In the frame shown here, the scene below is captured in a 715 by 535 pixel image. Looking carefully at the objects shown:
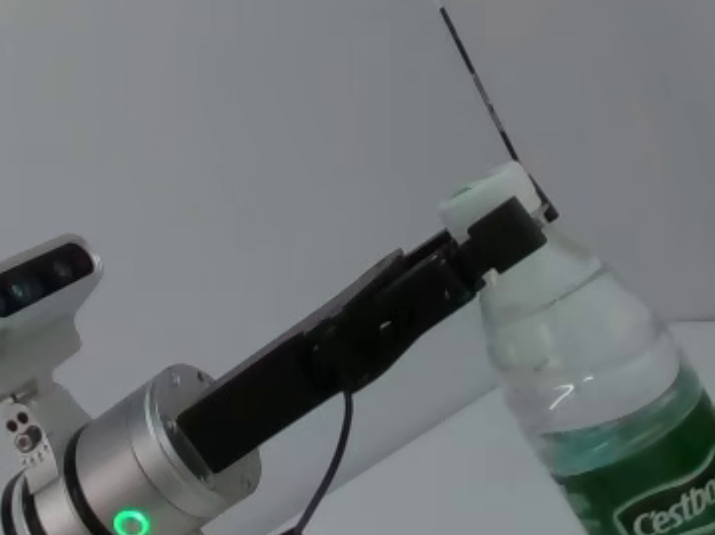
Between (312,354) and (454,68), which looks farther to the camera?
(454,68)

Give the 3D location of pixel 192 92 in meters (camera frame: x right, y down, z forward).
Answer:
(-0.120, -0.128, 0.874)

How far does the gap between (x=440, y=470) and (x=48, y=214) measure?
12.82 inches

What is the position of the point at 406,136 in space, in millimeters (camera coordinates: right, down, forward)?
(38, -101, 924)

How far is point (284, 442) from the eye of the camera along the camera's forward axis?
0.91 m

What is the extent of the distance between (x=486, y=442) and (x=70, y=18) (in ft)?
1.36

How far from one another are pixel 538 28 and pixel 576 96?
0.06 metres

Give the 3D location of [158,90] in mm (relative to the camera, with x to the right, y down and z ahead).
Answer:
(-144, -128, 866)

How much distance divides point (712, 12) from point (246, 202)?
358 mm

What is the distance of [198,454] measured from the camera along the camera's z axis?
44.8cm

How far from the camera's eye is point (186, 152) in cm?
87.5

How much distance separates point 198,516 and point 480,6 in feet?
1.77

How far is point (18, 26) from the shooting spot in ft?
2.74

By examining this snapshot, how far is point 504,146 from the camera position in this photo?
95.1cm

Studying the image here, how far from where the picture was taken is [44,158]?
0.85m

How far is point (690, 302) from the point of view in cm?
86.4

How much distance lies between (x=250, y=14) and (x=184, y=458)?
506mm

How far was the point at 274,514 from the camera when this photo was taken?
35.90 inches

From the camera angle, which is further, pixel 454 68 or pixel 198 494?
pixel 454 68

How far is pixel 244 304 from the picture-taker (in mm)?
894

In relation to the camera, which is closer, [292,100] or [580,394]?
[580,394]
